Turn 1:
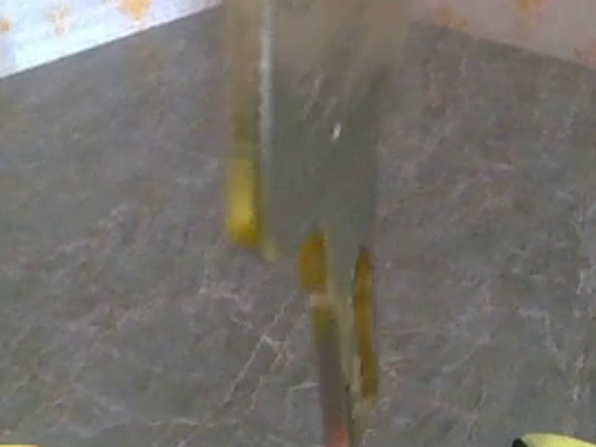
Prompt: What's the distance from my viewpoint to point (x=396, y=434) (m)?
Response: 0.318

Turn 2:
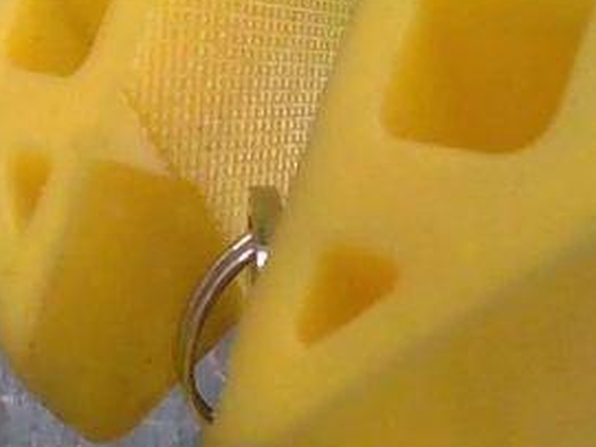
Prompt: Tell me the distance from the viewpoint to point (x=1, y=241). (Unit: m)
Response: 0.063

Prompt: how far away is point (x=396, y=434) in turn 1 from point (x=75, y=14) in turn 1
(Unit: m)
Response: 0.443

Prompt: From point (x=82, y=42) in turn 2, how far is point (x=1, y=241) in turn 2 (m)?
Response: 0.021

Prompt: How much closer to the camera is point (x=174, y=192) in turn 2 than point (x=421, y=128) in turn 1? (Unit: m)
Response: 0.459

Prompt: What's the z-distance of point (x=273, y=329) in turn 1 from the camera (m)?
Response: 0.368

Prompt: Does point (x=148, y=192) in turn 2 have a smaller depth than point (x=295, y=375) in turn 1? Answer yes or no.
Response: yes

